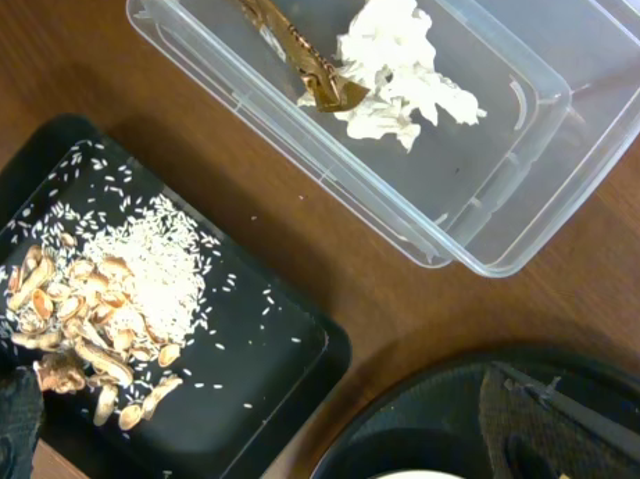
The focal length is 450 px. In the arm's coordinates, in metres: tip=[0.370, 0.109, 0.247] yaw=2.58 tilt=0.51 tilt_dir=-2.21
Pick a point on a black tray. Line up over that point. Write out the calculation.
Black tray: pixel (210, 438)
Where the gripper would land: (247, 292)
Gap right in the picture ≈ -0.027 m
Gap up in the picture ≈ -0.113 m
Picture right, in the arm's axes = (cos(yaw), sin(yaw)) = (cos(2.58), sin(2.58)) = (-0.846, 0.533)
Picture up, in the arm's axes = (-sin(yaw), cos(yaw)) = (-0.533, -0.846)
Move = gap right × picture right + gap up × picture up = -0.027 × (-0.846, 0.533) + (-0.113) × (-0.533, -0.846) = (0.083, 0.081) m
New position = tip + move = (0.370, 0.109) + (0.083, 0.081) = (0.453, 0.190) m
Length of the move = √(0.083² + 0.081²) = 0.116 m
Lined up before the move (within 0.02 m)? 0.116 ≥ 0.02, so no
